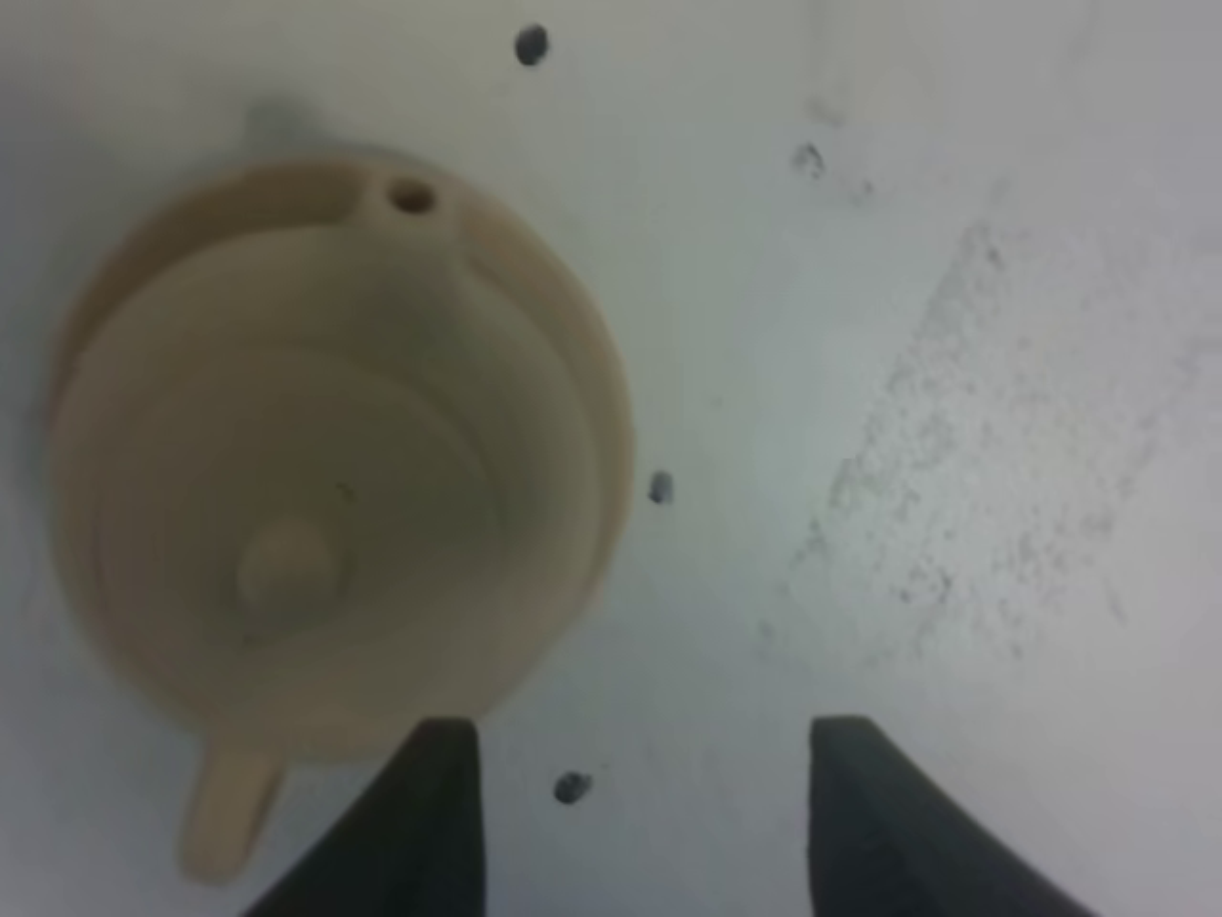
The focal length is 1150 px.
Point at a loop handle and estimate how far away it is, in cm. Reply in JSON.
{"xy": [226, 820], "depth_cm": 19.1}
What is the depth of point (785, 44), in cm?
21.2
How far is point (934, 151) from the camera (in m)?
0.22
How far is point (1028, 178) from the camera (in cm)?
22.1
